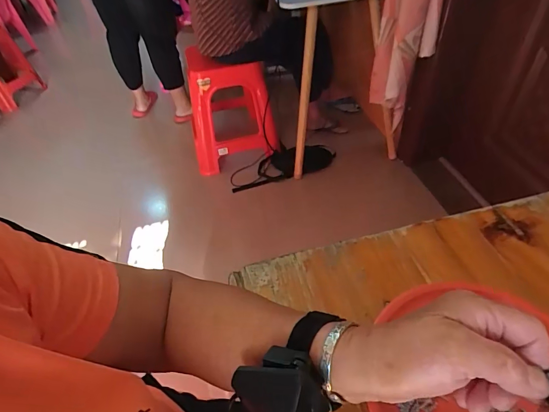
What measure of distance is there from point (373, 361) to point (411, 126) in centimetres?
150.7

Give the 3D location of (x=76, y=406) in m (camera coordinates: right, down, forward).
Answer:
(-0.124, 0.126, 0.229)

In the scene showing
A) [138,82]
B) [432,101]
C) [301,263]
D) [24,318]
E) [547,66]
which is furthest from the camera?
[138,82]

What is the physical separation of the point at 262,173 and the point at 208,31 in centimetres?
61.8

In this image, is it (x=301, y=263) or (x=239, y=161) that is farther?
(x=239, y=161)

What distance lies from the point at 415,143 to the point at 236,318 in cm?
151.6

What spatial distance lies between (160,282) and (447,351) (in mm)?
259

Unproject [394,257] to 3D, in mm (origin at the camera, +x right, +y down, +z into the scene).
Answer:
(140, 60, 425)

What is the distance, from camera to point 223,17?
4.230ft

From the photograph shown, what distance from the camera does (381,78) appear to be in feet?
4.75

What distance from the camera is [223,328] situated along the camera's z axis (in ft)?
1.02

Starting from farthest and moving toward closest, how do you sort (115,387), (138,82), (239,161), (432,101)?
(138,82) > (239,161) > (432,101) > (115,387)

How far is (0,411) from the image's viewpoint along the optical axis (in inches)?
7.66

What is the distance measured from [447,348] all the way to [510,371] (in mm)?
36

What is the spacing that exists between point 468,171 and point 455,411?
1.50 m

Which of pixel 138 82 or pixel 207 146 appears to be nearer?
pixel 207 146

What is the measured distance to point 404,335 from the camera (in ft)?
0.73

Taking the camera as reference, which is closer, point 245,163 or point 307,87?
point 307,87

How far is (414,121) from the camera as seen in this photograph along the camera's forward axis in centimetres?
154.3

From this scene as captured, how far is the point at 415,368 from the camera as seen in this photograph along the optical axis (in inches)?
8.34

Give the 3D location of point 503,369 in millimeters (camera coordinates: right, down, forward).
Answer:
(127, 91, 202)

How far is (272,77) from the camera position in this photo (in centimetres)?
228.7

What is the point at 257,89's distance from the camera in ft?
4.75
